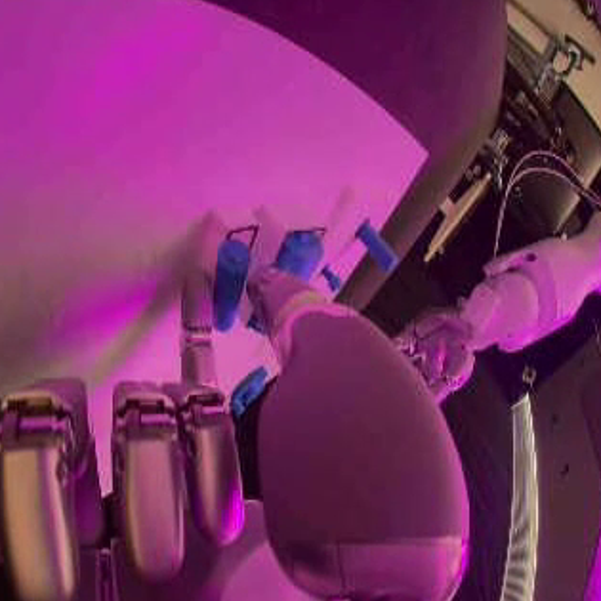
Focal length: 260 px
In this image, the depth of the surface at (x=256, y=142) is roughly eleven centimetres.
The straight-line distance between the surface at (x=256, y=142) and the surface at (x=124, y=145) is six centimetres.
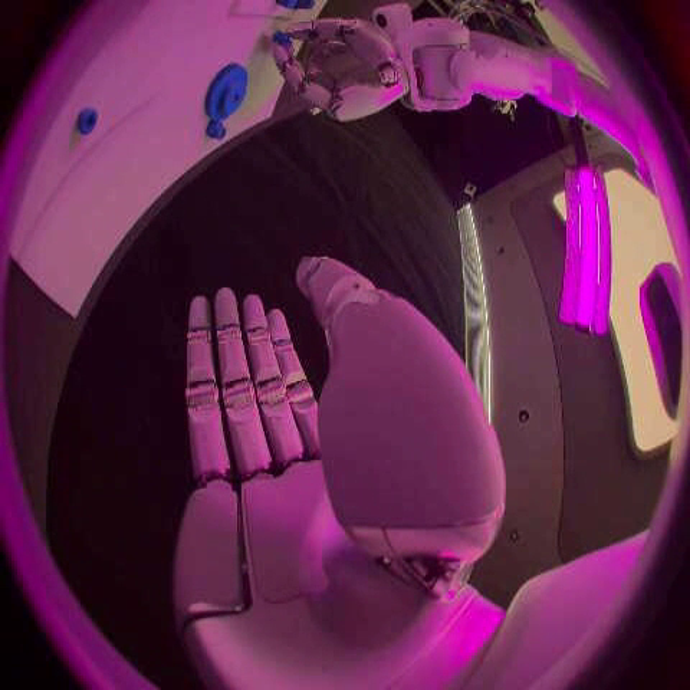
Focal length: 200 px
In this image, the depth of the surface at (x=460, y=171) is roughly one hundred eighty-three centimetres.
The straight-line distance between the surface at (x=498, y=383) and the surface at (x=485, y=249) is one hundred twenty-six centimetres.
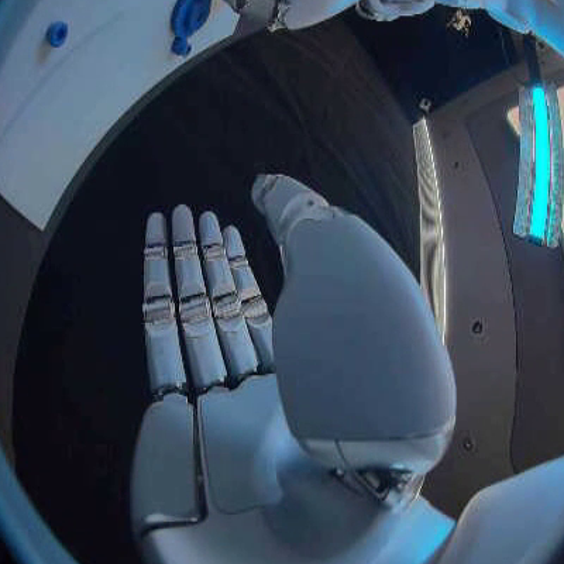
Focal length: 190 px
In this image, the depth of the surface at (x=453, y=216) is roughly one hundred thirty-five centimetres.
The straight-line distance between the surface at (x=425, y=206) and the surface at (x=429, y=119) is one hundred eighteen centimetres.
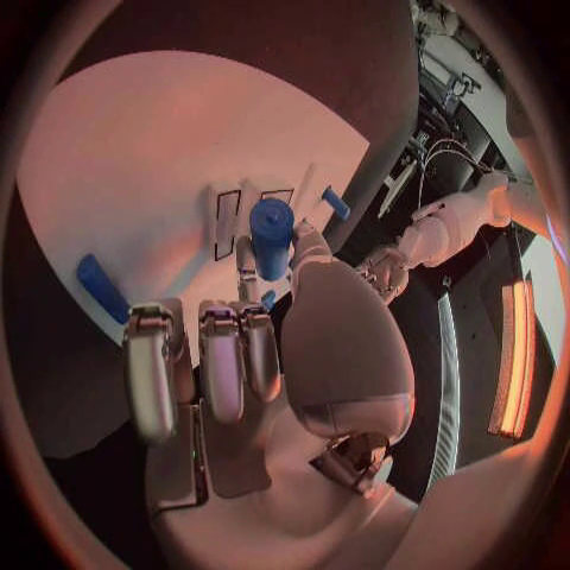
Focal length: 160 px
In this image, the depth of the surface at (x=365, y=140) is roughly twenty-one centimetres.
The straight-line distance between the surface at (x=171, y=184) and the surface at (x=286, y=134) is ten centimetres.
